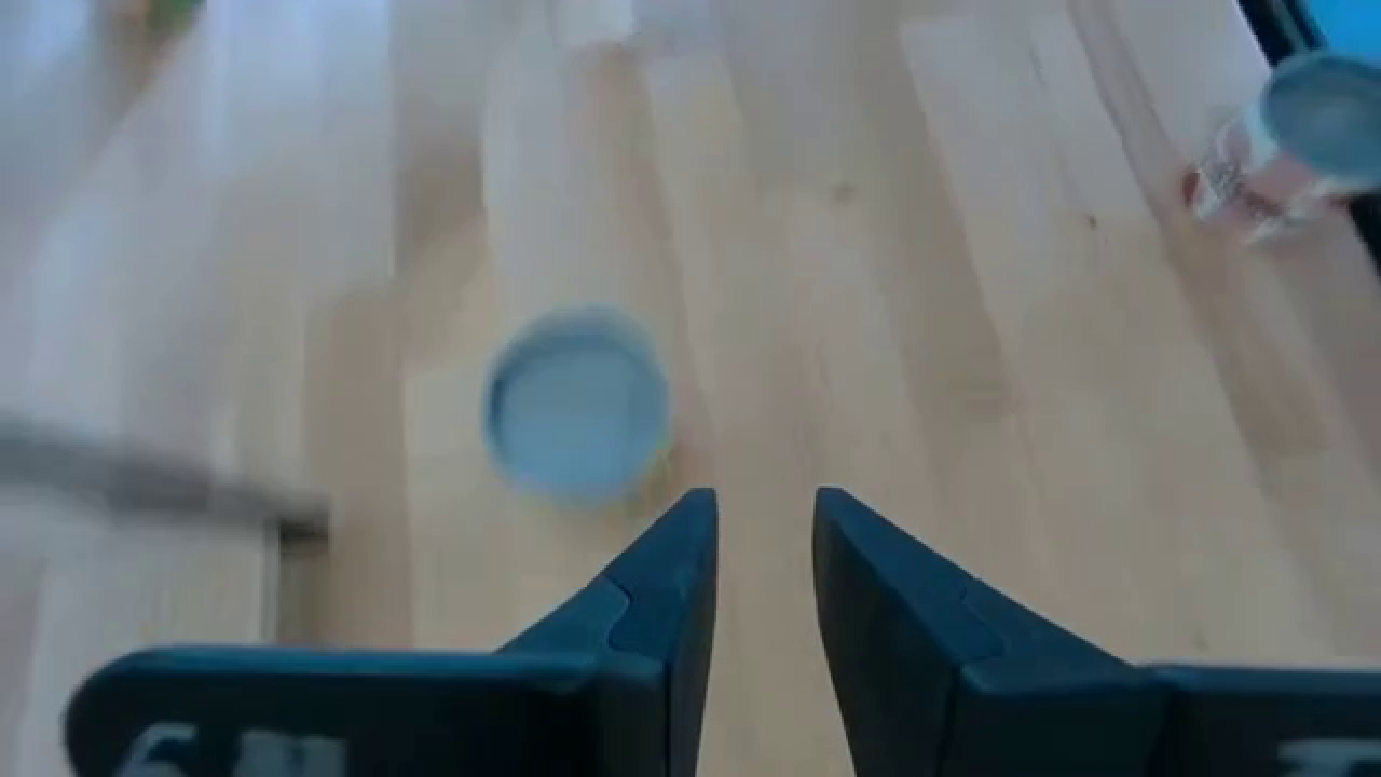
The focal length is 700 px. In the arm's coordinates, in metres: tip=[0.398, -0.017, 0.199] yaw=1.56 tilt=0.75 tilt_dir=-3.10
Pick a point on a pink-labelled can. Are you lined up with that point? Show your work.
Pink-labelled can: at (1291, 158)
Going straight down, the gripper lands at: (743, 625)
Error right in the picture ≈ 0.232 m
Error up in the picture ≈ 0.179 m
Picture right, in the arm's axes = (cos(yaw), sin(yaw)) = (cos(1.56), sin(1.56)) = (0.011, 1.000)
Picture up, in the arm's axes = (-sin(yaw), cos(yaw)) = (-1.000, 0.011)
Move = error right × picture right + error up × picture up = 0.232 × (0.011, 1.000) + 0.179 × (-1.000, 0.011) = (-0.176, 0.234) m
Target = tip + move = (0.398, -0.017) + (-0.176, 0.234) = (0.222, 0.217) m
Length of the move = √((-0.176)² + 0.234²) = 0.293 m
Lined up (within 0.02 m)? 0.293 ≥ 0.02, so no
